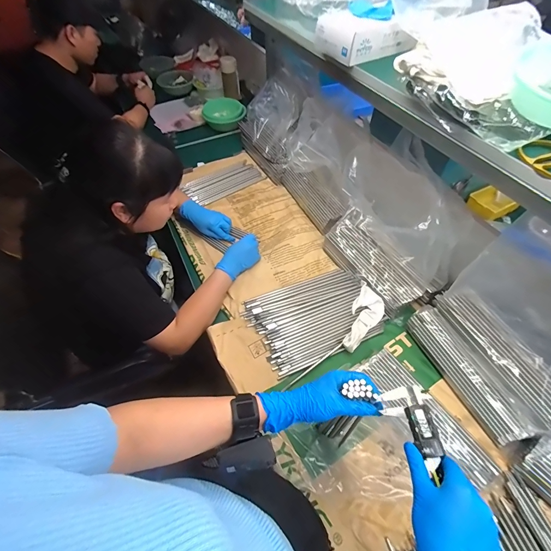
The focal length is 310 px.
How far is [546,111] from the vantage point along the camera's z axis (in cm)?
44.7

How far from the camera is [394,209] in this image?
0.862 metres

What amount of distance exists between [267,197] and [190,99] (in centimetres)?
85.7

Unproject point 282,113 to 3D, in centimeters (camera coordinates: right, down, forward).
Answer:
(2.5, -57.9, 108.7)

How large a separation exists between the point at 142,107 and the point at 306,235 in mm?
1016

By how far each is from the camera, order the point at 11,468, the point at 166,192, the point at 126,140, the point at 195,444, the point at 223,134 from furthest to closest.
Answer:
the point at 223,134
the point at 166,192
the point at 126,140
the point at 195,444
the point at 11,468

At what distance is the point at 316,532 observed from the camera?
461 millimetres

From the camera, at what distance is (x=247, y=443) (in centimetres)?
39.5

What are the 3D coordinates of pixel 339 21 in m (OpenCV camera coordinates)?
(0.129, -0.514, 0.613)

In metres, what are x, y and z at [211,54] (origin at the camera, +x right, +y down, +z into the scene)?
(-0.356, -1.225, 1.677)

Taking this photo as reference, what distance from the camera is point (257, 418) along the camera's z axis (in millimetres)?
410

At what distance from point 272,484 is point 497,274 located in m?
0.555

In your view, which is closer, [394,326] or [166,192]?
[166,192]

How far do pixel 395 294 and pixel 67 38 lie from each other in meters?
1.448

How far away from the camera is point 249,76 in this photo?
56.21 inches

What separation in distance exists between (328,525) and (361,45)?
2.973 ft

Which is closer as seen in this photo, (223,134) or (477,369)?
(477,369)

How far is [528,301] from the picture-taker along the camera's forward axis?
1.948 ft

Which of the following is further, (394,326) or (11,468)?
(394,326)

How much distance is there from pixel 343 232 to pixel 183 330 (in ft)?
1.626

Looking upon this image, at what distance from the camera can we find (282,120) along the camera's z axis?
104.9cm

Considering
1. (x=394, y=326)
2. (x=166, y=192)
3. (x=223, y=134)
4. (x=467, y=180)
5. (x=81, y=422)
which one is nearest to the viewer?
(x=81, y=422)

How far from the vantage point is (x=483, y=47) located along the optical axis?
57.6 cm
